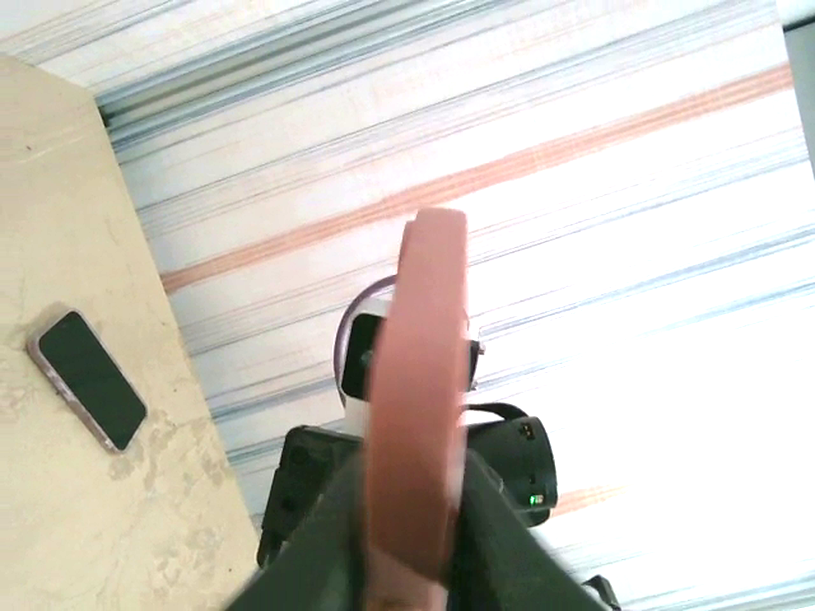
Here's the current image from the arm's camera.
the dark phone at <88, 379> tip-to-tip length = 5.8 inches
